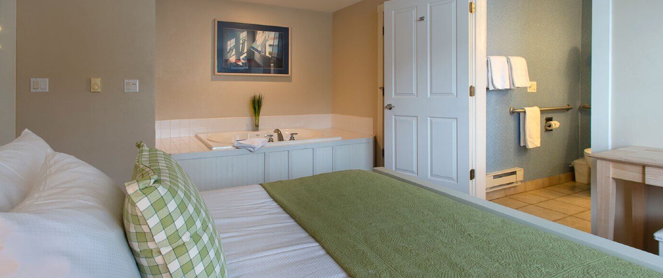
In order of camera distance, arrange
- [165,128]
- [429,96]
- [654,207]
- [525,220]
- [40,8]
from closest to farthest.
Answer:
[525,220] < [654,207] < [40,8] < [429,96] < [165,128]

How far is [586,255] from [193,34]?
3996 mm

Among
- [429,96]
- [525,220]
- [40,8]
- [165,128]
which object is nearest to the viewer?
[525,220]

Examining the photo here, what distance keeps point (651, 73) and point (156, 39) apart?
397 cm

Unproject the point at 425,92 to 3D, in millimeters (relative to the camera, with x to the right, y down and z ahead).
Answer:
(826, -408, 3434)

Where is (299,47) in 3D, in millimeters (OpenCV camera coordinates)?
(-390, -1101, 4741)

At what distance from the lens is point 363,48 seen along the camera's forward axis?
4338mm

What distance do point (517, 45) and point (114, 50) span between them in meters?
3.58

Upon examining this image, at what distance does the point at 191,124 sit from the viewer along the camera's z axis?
424 cm

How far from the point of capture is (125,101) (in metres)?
2.98

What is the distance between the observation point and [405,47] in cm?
357

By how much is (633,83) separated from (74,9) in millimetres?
3574

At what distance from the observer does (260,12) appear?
14.7 feet

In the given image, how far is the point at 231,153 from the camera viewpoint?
338cm

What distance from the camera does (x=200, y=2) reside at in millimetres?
4154

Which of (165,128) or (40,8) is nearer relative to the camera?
(40,8)

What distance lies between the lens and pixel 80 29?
9.27 feet

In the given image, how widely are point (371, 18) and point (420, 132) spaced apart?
147 cm

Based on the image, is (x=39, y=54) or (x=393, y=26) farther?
(x=393, y=26)

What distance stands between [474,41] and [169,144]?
9.34 ft

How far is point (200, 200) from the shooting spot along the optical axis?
1.13 metres

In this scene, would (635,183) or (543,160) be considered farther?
(543,160)

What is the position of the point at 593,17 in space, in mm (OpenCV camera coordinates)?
(1517, -703, 2254)
